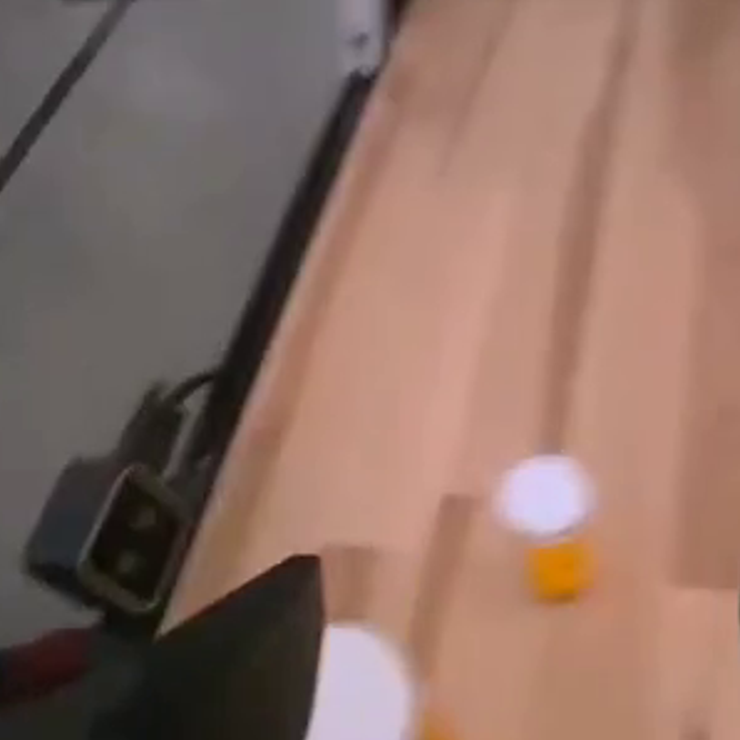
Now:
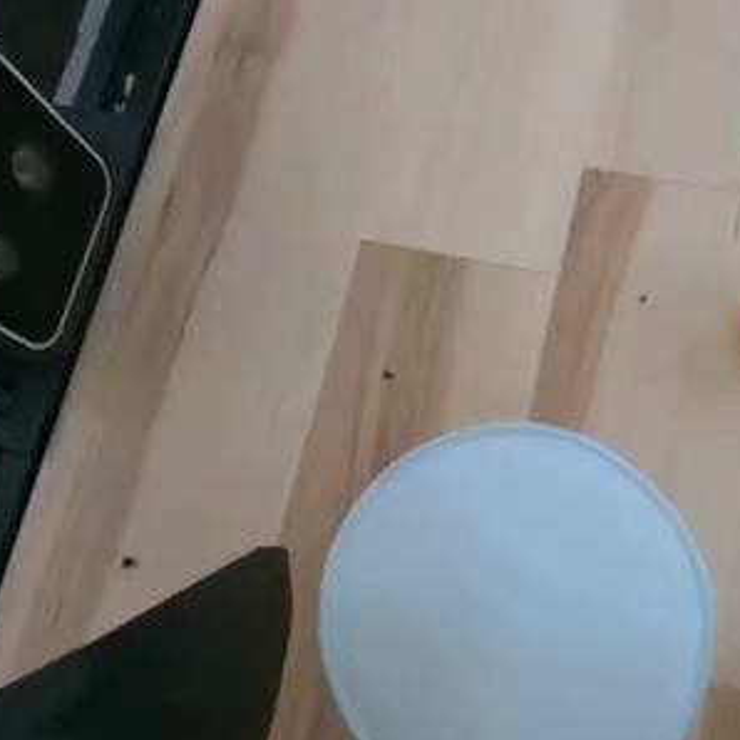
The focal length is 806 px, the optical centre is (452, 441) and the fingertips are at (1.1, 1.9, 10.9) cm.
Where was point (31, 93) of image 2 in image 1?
[153, 479]
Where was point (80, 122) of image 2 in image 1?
[178, 485]
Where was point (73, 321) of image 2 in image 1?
[163, 593]
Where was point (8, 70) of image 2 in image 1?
[144, 470]
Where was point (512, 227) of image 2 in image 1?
[402, 531]
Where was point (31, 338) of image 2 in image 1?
[143, 603]
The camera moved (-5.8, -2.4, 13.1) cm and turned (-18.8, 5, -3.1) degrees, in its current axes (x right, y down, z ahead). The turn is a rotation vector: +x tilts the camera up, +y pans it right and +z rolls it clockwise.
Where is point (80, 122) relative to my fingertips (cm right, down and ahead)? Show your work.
Same point in image 1: (178, 485)
Lens distortion: small
Without the rotation = (178, 485) rotated by (18.8, -5, 3.1) degrees = (89, 193)
Disparity in y = 193 - 122 = 71 px
Pixels from centre = 193 - 441 = -248 px
Depth = (focal length · move down - pixels from centre · move ahead) / disparity = (806 · (-2.4) - (-248) · 13.1) / 71 = (-1934.4 - (-3248.8)) / 71 = 1314.4 / 71 = 18.5 cm
Right of the camera = (x - centre x) · depth / focal length = (80 - 452) · 18.5 / 806 = -8.5 cm
Down from the camera = (y - centre y) · depth / focal length = (122 - 441) · 18.5 / 806 = -7.3 cm
Offset = (right, down, depth) - fingertips = (-8.5, -7.3, 18.5) - (1.1, 1.9, 10.9) = (-9.6, -9.2, 7.6) cm
Would the fingertips close on that exact spot? no
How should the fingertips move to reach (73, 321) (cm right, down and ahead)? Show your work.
Same point in image 1: (163, 593)
Lens distortion: small, but the shift is too small to rely on once the turn is undone
Depth by eye ≈ 16.7 cm
Right of the camera = (x - centre x) · depth / focal length = (73 - 452) · 16.7 / 806 = -7.9 cm
Down from the camera = (y - centre y) · depth / focal length = (321 - 441) · 16.7 / 806 = -2.5 cm
Offset = (right, down, depth) - fingertips = (-7.9, -2.5, 16.7) - (1.1, 1.9, 10.9) = (-9.0, -4.4, 5.8) cm
Would the fingertips close on that exact spot? no
